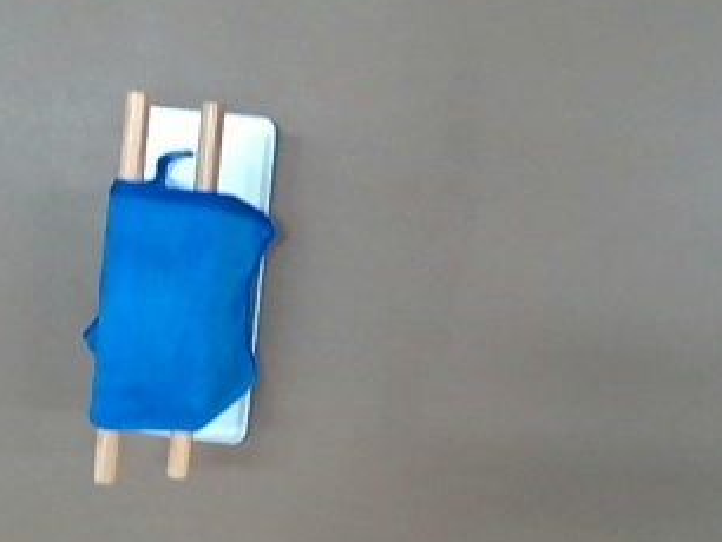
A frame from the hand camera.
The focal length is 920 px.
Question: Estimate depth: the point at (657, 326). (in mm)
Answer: 678 mm

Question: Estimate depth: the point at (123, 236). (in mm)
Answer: 538 mm

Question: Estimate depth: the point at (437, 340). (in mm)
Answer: 679 mm

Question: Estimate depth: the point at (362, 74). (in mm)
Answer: 668 mm

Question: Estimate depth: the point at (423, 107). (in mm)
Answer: 669 mm

